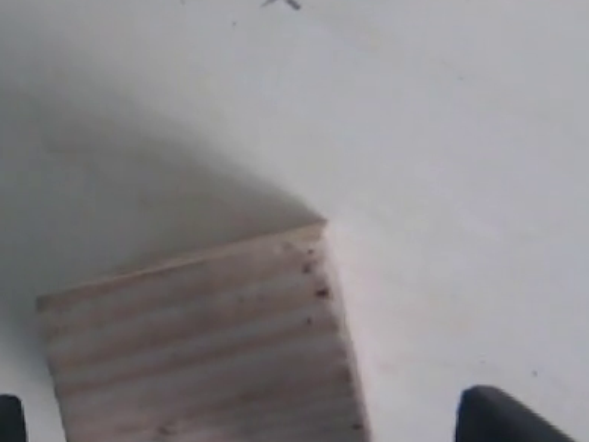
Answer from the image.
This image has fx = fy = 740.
- I need the actual distance from pixel (x=350, y=398) to pixel (x=246, y=309), not the on-screen one.
- 22 millimetres.
- between pixel (x=450, y=258) and pixel (x=118, y=336) which is further from camera
- Pixel (x=450, y=258).
- How far does the camera sit from pixel (x=350, y=398)?
- 120 millimetres.
- Looking at this photo, is pixel (x=246, y=309) or pixel (x=402, y=326) farther from where the picture was taken?
- Pixel (x=402, y=326).
